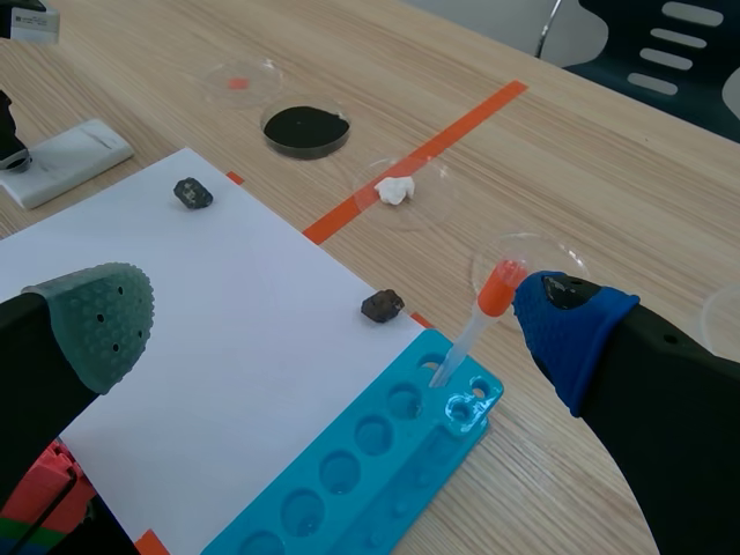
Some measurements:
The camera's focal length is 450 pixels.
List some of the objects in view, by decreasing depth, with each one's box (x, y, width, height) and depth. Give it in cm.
- dark green chair: [565, 0, 175, 142]; 86.2 cm
- clear petri dish: [204, 58, 79, 51]; 49.1 cm
- small red piece: [228, 77, 22, 13]; 49.0 cm
- petri dish with black powder: [260, 95, 90, 65]; 44.4 cm
- clear petri dish: [353, 156, 104, 74]; 39.3 cm
- dark rock: [173, 178, 40, 31]; 36.4 cm
- clear petri dish: [472, 232, 118, 99]; 36.4 cm
- white paper sheet: [0, 150, 421, 405]; 31.0 cm
- dark rock: [361, 289, 44, 34]; 30.9 cm
- blue plastic tube rack: [202, 331, 301, 224]; 23.3 cm

